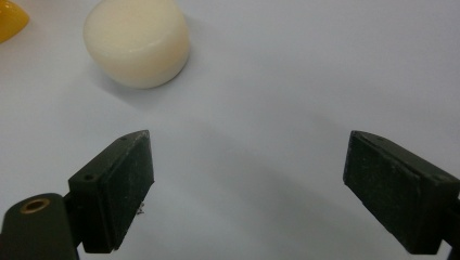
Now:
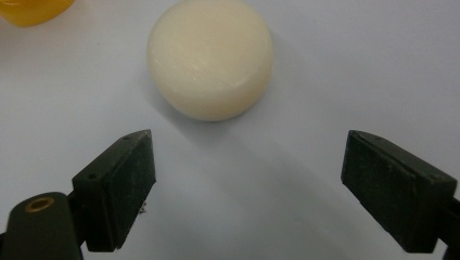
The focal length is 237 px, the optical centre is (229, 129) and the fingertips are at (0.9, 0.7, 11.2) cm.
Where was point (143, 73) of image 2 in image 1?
[90, 66]
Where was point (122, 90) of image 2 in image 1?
[74, 81]
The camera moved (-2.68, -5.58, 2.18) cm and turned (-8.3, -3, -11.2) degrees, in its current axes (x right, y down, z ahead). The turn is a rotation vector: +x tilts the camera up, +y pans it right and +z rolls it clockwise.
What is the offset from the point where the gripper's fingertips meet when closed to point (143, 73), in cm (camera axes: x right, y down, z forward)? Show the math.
Match in image 1: (90, 66)
Lens distortion: small
With the camera's turn undone = (90, 66) rotated by (8.3, 3, 11.2) degrees = (117, 4)
Parallax in y = 4 - 73 = -69 px
Pixels from centre = 4 - 129 = -125 px
Depth = (focal length * move down - pixels from centre * move ahead) / parallax = (237 * (-5.58) - (-125) * 2.18) / (-69) = (-1322.46 - (-272.5)) / (-69) = -1049.96 / (-69) = 15.2 cm
Right of the camera = (x - centre x) * depth / focal length = (143 - 229) * 15.2 / 237 = -5.5 cm
Down from the camera = (y - centre y) * depth / focal length = (73 - 129) * 15.2 / 237 = -3.6 cm
From the fingertips = (right, down, depth) - fingertips = (-5.5, -3.6, 15.2) - (0.9, 0.7, 11.2) = (-6.4, -4.3, 4.0) cm
Between the fingers? no
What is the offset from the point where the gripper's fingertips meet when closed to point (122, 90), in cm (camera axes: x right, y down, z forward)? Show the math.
Match in image 1: (74, 81)
Lens distortion: small
With the camera's turn undone = (74, 81) rotated by (8.3, 3, 11.2) degrees = (100, 17)
Parallax in y = 17 - 90 = -73 px
Pixels from centre = 17 - 129 = -112 px
Depth = (focal length * move down - pixels from centre * move ahead) / parallax = (237 * (-5.58) - (-112) * 2.18) / (-73) = (-1322.46 - (-244.16)) / (-73) = -1078.3 / (-73) = 14.8 cm
Right of the camera = (x - centre x) * depth / focal length = (122 - 229) * 14.8 / 237 = -6.7 cm
Down from the camera = (y - centre y) * depth / focal length = (90 - 129) * 14.8 / 237 = -2.4 cm
From the fingertips = (right, down, depth) - fingertips = (-6.7, -2.4, 14.8) - (0.9, 0.7, 11.2) = (-7.6, -3.1, 3.6) cm
Between the fingers? no
